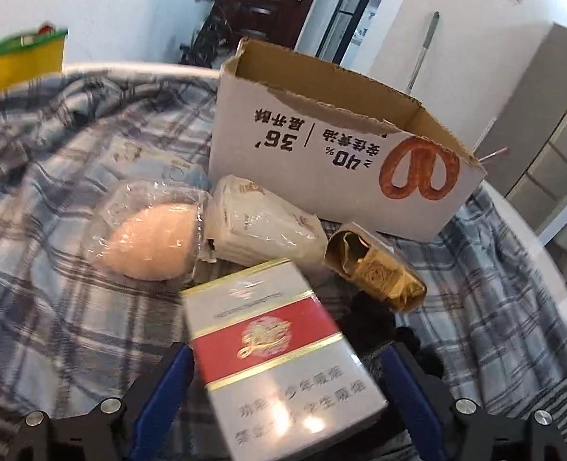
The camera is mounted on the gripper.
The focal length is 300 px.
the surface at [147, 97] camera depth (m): 0.279
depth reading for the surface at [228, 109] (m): 0.163
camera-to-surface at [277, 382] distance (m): 0.093
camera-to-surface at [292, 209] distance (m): 0.183
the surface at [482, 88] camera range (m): 1.340
